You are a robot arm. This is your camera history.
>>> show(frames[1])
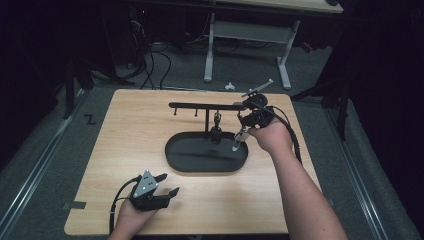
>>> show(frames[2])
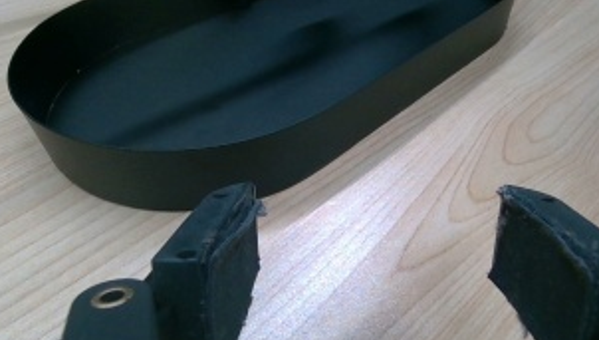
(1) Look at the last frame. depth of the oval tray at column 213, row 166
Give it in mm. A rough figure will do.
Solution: About 155 mm
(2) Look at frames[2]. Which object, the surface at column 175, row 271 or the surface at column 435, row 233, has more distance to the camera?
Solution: The surface at column 435, row 233
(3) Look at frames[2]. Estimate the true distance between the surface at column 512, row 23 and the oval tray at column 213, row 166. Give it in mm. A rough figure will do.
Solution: About 227 mm
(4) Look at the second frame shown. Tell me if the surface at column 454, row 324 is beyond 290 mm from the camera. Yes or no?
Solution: No
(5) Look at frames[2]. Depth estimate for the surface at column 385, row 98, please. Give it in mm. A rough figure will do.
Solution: About 191 mm
